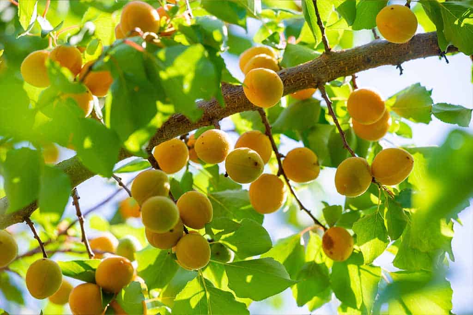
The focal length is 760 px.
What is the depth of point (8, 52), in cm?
79.5
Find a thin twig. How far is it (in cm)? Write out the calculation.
Position in the image: (280, 166)
Endpoints: (257, 108), (324, 230)
Size in pixels = √((324 − 257)² + (230 − 108)²) = 139 px
Physical size ≈ 15.4 cm
Depth = focal length × physical size ÷ size in pixels = 760 × 15.4 ÷ 139 = 84.2 cm
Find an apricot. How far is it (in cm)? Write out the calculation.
Position in the image: (392, 166)
Endpoints: (372, 174), (413, 157)
Size in pixels = √((413 − 372)² + (174 − 157)²) = 44 px
Physical size ≈ 4.4 cm
Depth = focal length × physical size ÷ size in pixels = 760 × 4.4 ÷ 44 = 76.0 cm
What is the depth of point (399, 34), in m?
0.781
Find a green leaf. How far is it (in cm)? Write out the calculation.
Position in the image: (257, 278)
Endpoints: (228, 276), (296, 281)
Size in pixels = √((296 − 228)² + (281 − 276)²) = 68 px
Physical size ≈ 6.8 cm
Depth = focal length × physical size ÷ size in pixels = 760 × 6.8 ÷ 68 = 76.0 cm
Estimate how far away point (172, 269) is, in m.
0.837
